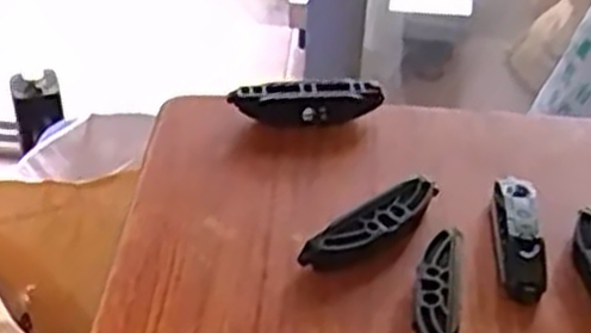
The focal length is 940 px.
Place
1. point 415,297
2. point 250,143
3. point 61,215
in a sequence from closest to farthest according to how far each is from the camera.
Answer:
point 415,297, point 250,143, point 61,215

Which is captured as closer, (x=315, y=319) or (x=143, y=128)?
(x=315, y=319)

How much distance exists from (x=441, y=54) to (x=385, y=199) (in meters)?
1.043

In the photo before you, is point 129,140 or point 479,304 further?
point 129,140

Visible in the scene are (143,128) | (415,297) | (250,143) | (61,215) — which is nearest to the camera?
(415,297)

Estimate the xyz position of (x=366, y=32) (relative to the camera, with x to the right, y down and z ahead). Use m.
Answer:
(0.098, -0.186, 1.336)

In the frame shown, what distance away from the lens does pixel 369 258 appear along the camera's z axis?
1.413ft

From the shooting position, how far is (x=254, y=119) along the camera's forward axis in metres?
0.508

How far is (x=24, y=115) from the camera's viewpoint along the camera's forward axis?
1172mm

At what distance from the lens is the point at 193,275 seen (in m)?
0.425

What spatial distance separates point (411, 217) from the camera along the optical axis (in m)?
0.443

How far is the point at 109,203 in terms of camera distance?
2.513 feet

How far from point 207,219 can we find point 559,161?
17.4cm

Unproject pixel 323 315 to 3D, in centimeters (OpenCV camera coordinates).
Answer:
(1.2, 6.4, 40.7)

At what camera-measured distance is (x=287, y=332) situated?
40.3cm

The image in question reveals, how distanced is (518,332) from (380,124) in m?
0.155

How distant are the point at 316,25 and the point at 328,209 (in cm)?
88.0

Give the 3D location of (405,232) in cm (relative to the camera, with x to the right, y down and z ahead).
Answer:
(5.0, 3.0, 43.8)

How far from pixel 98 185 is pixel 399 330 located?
1.379 feet

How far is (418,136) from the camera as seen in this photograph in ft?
1.686

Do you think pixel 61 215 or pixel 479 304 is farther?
pixel 61 215

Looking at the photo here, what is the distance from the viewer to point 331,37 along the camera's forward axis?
1283 mm

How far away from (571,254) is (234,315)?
0.512 feet
